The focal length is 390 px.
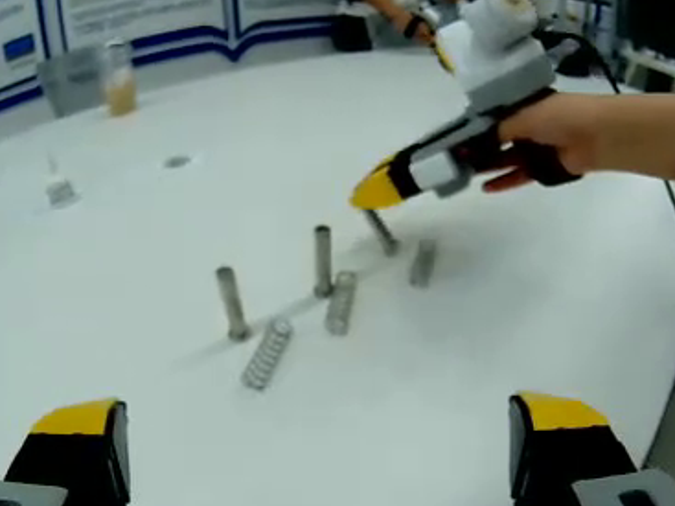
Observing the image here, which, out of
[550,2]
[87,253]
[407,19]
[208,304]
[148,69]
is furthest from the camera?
[550,2]

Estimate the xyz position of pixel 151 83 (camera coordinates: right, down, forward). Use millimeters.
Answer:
(-1063, -961, 1901)

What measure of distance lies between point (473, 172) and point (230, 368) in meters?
0.22

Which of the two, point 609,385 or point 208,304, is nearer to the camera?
point 609,385

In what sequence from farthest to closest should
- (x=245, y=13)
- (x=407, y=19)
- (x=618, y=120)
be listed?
(x=245, y=13) > (x=407, y=19) > (x=618, y=120)

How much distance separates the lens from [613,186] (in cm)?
44.5

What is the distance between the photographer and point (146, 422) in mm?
203

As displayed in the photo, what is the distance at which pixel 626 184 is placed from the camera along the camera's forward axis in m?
0.45

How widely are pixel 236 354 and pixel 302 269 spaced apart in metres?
0.10

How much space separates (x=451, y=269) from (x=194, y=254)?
228 millimetres

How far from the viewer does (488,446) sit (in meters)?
0.19

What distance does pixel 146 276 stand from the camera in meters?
0.31

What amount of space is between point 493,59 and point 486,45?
10 mm

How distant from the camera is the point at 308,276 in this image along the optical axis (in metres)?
0.32

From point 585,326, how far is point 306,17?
2612 millimetres

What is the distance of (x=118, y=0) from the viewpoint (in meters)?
1.50

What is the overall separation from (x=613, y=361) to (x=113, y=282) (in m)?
0.41

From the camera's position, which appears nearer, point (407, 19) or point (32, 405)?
point (32, 405)

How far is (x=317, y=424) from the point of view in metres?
0.21

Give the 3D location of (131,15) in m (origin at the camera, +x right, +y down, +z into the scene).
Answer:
(-1.098, -1.261, 1.591)

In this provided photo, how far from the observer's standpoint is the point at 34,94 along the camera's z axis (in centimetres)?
146.7

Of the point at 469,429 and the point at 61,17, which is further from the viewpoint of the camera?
the point at 61,17

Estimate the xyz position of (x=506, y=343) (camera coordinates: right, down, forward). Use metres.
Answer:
(0.120, 0.065, 0.254)
